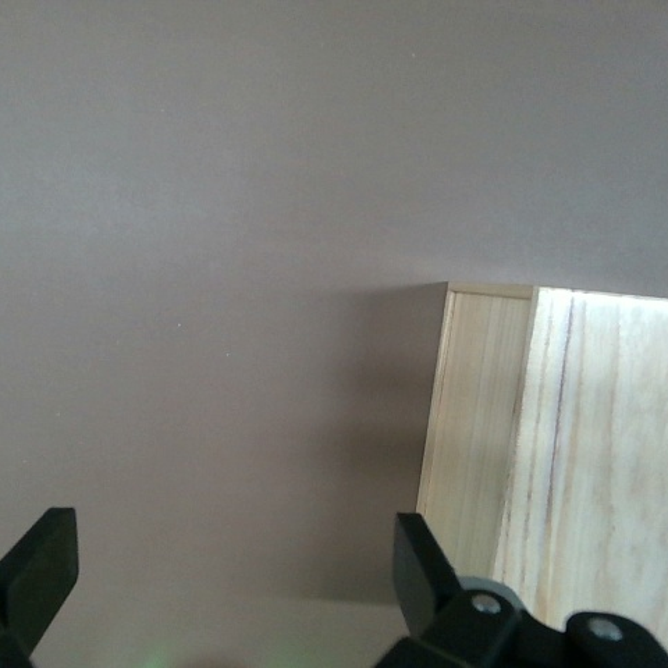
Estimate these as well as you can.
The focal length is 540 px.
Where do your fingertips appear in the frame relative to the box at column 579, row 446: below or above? Below.
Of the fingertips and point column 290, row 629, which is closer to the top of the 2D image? The fingertips.
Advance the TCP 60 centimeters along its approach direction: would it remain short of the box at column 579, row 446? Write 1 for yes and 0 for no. 0
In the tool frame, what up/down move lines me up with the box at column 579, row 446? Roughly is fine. Down: 5 centimeters.
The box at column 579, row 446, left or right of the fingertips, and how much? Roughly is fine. Right: 26 centimeters.
